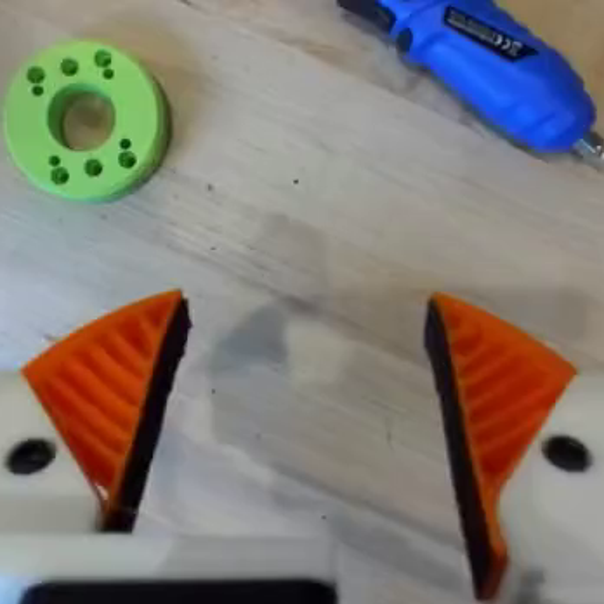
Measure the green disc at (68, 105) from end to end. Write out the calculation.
True span ≈ 9.1 cm
Endpoints: (26, 63), (143, 180)
Span in pixels = √((143 - 26)² + (180 - 63)²) = 165 px
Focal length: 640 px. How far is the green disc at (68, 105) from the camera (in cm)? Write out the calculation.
Depth = focal length · true span / span in pixels = 640 · 9.1 / 165 = 35.3 cm
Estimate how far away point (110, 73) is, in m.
0.354
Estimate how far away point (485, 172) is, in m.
0.365
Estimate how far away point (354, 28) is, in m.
0.368
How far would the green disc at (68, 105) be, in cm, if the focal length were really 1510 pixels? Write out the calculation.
Depth = focal length · true span / span in pixels = 1510 · 9.1 / 165 = 83.3 cm
